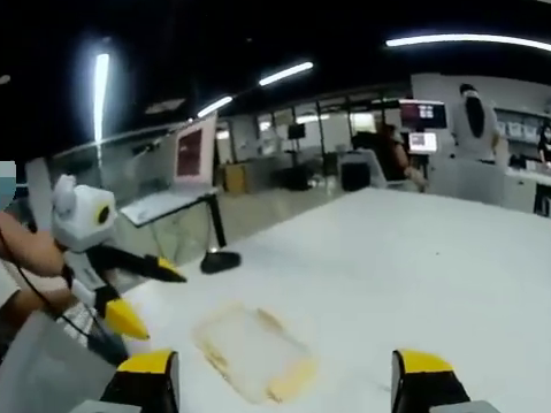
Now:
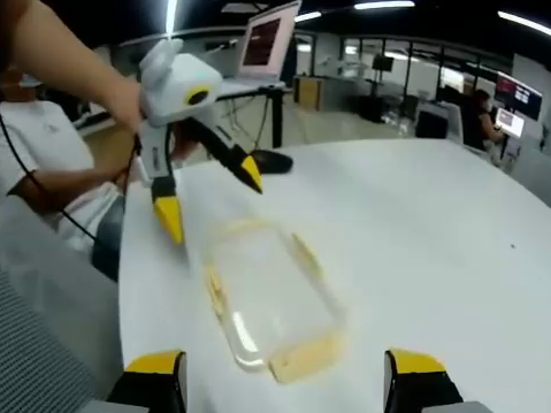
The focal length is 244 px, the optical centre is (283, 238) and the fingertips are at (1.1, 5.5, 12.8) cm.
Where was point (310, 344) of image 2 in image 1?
[293, 372]
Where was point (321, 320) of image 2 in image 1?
[295, 356]
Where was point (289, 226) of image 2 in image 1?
[253, 304]
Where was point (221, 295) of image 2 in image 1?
[222, 359]
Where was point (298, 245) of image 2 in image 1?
[262, 315]
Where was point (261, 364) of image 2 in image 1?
[263, 395]
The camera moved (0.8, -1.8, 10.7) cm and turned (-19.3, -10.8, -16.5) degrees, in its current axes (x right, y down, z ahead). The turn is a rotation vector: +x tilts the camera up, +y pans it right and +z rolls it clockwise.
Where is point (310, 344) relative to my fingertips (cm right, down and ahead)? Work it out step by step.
Match in image 1: (293, 372)
Lens distortion: too large to triangulate
Estimated depth ≈ 19.9 cm
Right of the camera ≈ 2.4 cm
Down from the camera ≈ 9.3 cm
Offset = (right, down, depth) − fingertips = (2.4, 9.3, 19.9) − (1.1, 5.5, 12.8) = (1.3, 3.8, 7.1) cm
Would closing now pinch that exact spot? no
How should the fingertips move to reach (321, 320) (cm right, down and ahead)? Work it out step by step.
Match in image 1: (295, 356)
Lens distortion: too large to triangulate
Estimated depth ≈ 21.9 cm
Right of the camera ≈ 3.6 cm
Down from the camera ≈ 7.7 cm
Offset = (right, down, depth) − fingertips = (3.6, 7.7, 21.9) − (1.1, 5.5, 12.8) = (2.5, 2.2, 9.1) cm
Would closing now pinch that exact spot? no
